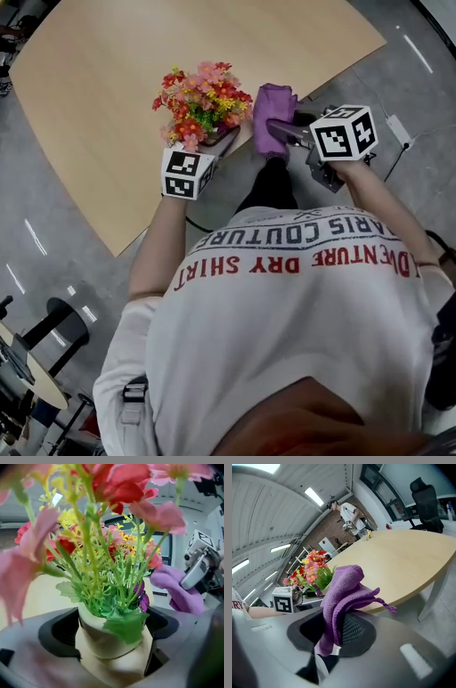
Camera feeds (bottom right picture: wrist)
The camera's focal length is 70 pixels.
The vector from the surface at (296,608) to the cloth at (343,589) has a length of 18cm.
The vector from the surface at (317,612) to the surface at (386,549) has a length of 40cm.
The vector from the surface at (289,593) to the surface at (345,537) has a length of 397cm.
The vector from the surface at (320,520) to the surface at (391,598) has a length of 449cm.
